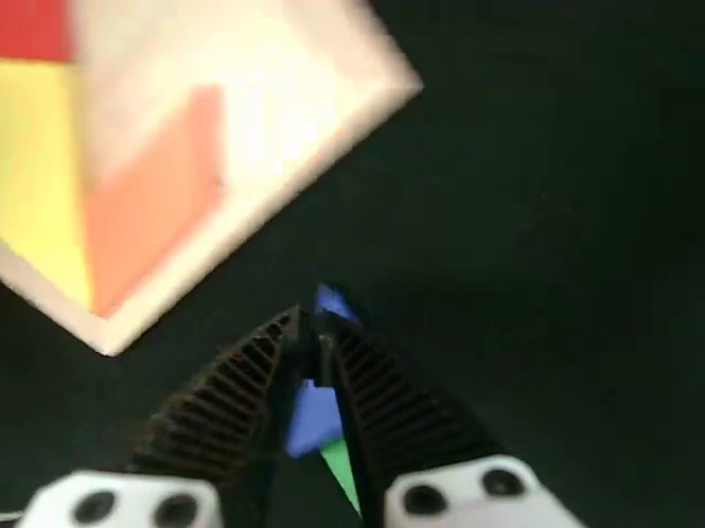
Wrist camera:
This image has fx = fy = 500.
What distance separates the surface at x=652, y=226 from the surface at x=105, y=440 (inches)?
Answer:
8.0 inches
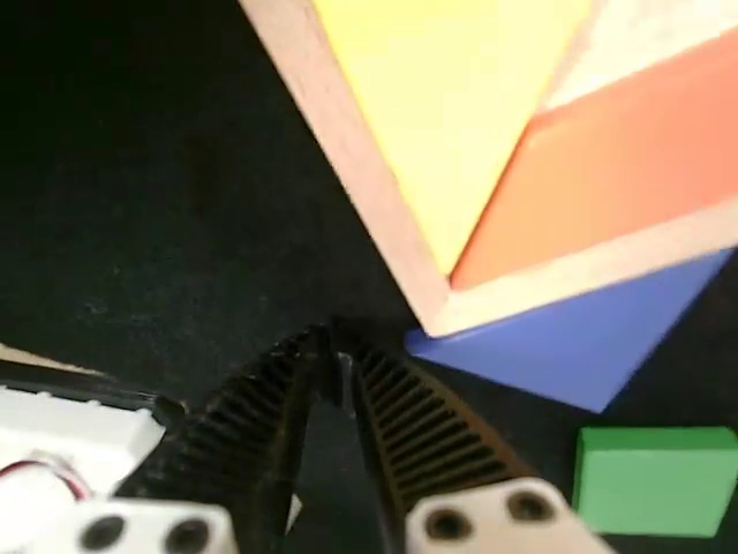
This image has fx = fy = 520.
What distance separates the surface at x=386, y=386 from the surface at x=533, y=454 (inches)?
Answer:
2.6 inches
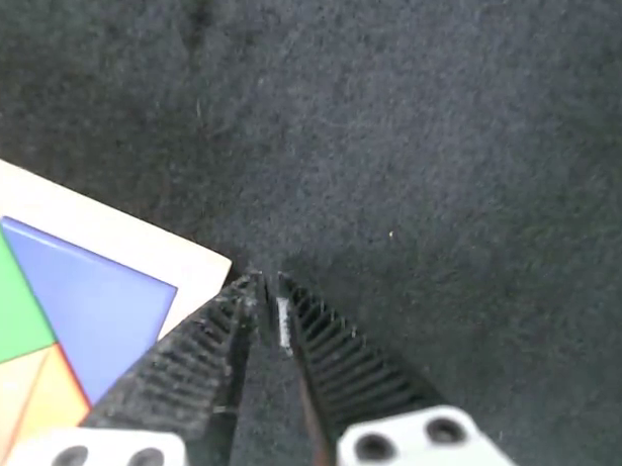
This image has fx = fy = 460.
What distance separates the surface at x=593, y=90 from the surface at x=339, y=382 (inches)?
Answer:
4.1 inches
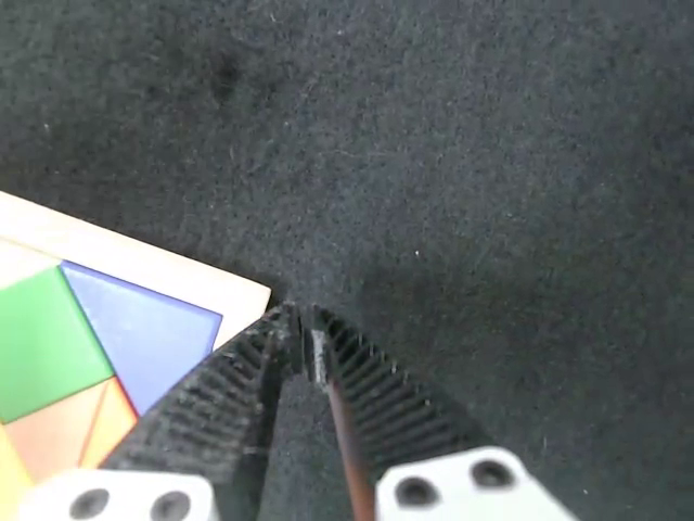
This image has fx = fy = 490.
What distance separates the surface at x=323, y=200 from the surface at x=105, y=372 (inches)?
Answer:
3.2 inches
